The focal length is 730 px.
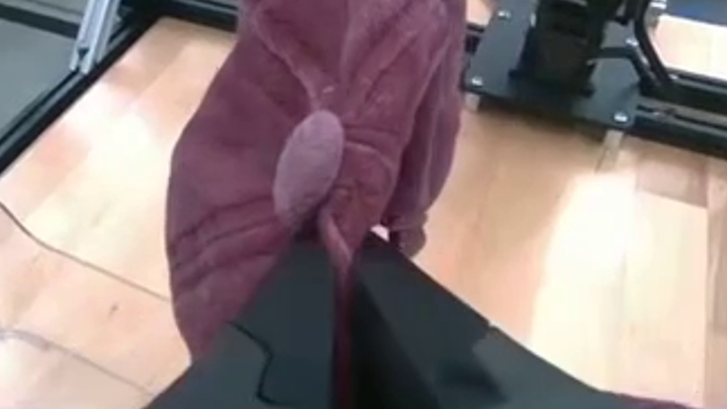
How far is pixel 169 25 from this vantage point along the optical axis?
653 mm

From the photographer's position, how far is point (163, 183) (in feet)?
1.687

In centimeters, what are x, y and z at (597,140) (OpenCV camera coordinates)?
(17.5, -5.0, 58.5)

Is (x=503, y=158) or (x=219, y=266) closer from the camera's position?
(x=219, y=266)

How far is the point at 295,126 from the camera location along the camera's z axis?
116mm

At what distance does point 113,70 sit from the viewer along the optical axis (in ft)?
1.966

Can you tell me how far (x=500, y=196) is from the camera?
1.757 ft

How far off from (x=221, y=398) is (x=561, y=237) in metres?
0.475

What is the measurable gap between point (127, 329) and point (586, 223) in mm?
312

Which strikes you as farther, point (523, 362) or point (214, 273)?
point (214, 273)

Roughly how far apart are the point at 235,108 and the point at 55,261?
38.4cm

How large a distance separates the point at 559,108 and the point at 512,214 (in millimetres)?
103

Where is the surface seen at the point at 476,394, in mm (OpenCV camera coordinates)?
(9, 16, 64)

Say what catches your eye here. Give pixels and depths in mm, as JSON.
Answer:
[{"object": "hat", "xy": [320, 104], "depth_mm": 113}]

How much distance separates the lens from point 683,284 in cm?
49.5

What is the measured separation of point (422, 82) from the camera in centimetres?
11.6

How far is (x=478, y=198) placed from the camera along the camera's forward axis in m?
0.532

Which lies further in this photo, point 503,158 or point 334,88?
point 503,158
